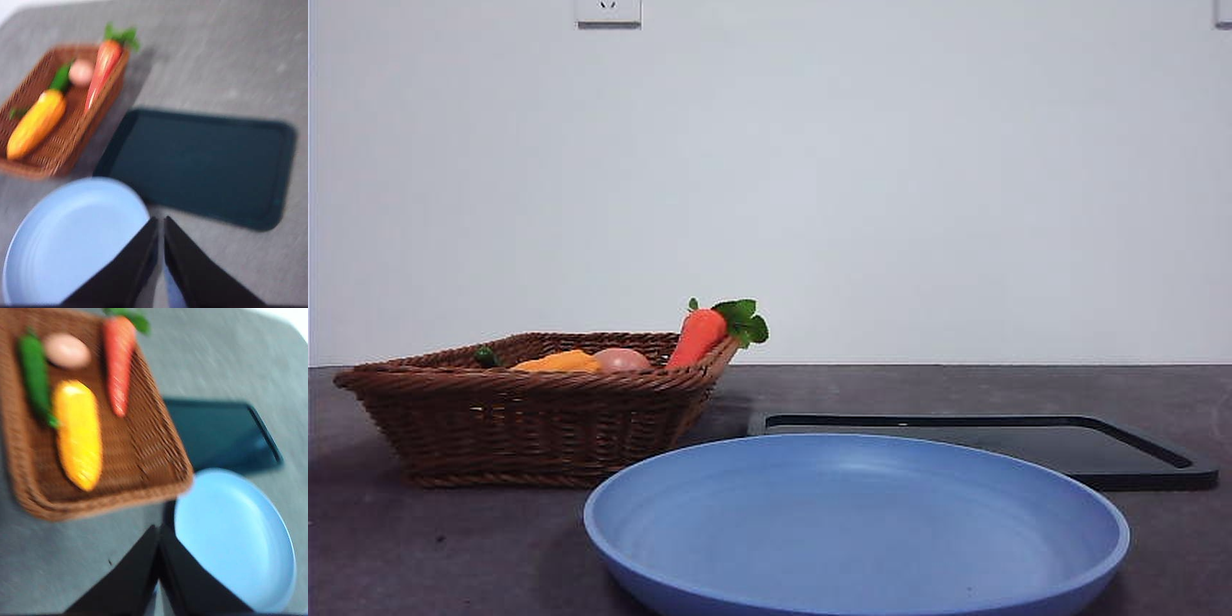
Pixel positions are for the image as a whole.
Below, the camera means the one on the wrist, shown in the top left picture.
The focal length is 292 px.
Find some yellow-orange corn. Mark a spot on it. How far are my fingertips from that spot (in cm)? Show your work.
Where the fingertips would meet: at (162, 224), depth ≈ 12.3 cm
Yellow-orange corn: at (35, 123), depth ≈ 49.1 cm
Ahead = object depth - fingertip depth = 49.1 - 12.3 = 36.8 cm
Right of the fingertips ≈ -20.8 cm
Down from the fingertips ≈ -8.2 cm
Total distance = √(ahead² + right² + down²) = √(36.8² + (-20.8)² + (-8.2)²) = 43.1 cm
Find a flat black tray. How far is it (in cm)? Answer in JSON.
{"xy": [199, 165], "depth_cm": 40.6}
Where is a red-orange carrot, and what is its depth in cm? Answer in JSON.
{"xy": [99, 72], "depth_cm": 49.9}
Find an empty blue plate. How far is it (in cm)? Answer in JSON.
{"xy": [77, 237], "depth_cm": 39.6}
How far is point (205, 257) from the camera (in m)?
0.085
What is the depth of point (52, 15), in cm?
85.1
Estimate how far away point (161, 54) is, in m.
0.590
